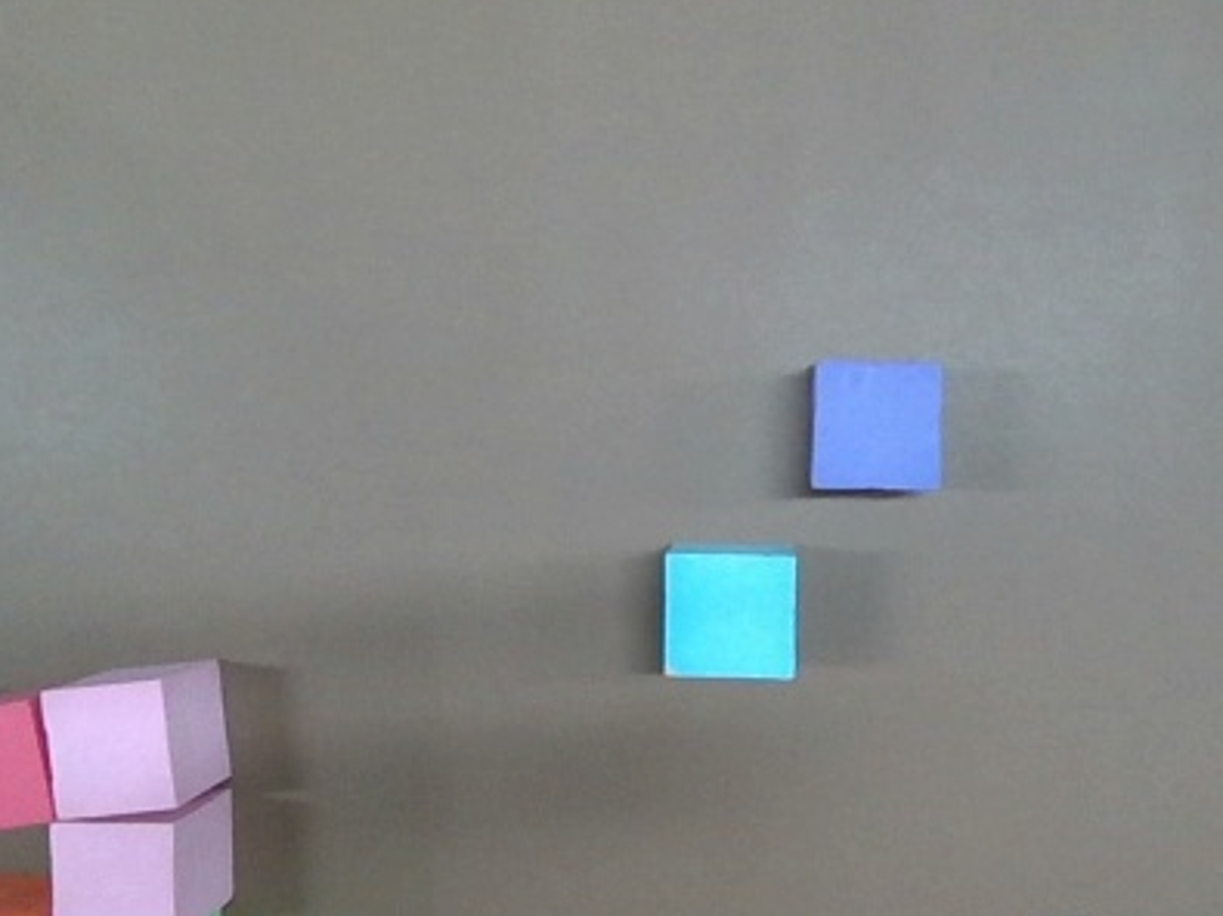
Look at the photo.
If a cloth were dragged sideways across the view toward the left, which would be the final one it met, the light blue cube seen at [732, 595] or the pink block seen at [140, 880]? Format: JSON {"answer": "the pink block"}
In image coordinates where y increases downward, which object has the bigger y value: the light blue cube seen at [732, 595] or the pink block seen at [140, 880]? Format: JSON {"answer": "the pink block"}
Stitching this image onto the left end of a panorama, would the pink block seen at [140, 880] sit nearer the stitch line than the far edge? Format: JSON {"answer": "no"}
